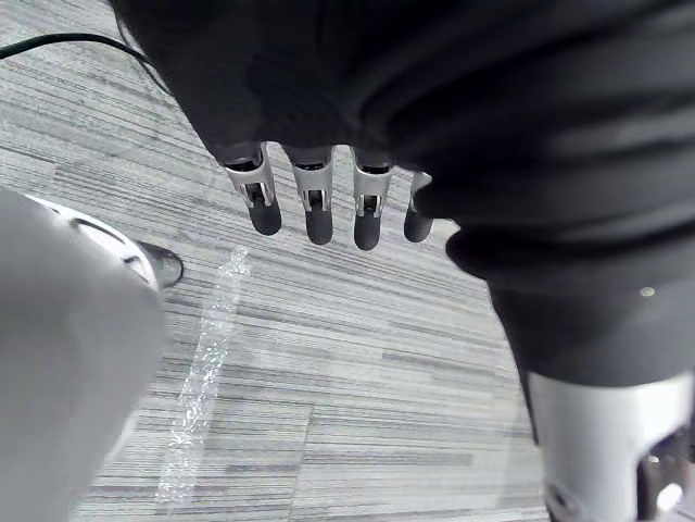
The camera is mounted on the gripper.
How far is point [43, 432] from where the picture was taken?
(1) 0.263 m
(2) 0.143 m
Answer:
2
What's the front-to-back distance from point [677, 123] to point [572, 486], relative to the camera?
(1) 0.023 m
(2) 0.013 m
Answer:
1
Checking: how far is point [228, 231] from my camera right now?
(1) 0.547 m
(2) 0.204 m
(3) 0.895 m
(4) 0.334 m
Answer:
1
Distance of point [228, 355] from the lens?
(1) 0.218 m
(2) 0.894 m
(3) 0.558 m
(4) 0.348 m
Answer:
3
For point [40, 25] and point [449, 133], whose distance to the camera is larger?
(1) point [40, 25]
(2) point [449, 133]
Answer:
1
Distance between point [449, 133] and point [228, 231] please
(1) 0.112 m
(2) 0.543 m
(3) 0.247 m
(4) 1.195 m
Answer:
2
